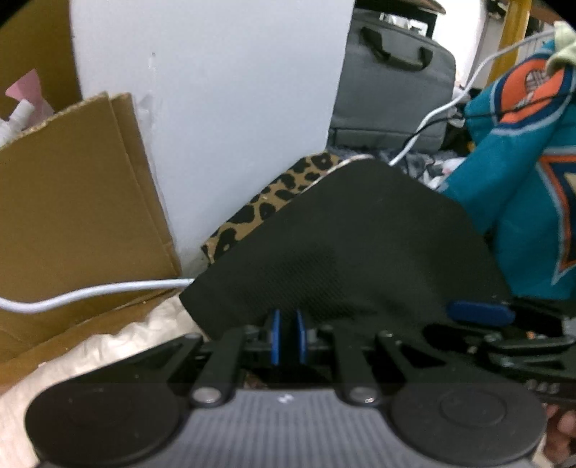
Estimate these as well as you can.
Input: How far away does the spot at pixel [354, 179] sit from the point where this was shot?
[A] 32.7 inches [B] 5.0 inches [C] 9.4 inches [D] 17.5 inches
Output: C
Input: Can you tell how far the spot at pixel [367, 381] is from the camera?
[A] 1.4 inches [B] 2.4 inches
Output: B
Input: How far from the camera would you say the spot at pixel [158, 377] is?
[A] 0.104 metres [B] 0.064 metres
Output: B
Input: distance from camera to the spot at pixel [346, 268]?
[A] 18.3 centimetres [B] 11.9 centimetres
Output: A
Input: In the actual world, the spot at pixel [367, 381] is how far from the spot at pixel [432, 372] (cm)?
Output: 2.0 centimetres
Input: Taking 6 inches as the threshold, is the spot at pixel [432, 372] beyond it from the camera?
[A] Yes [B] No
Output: B
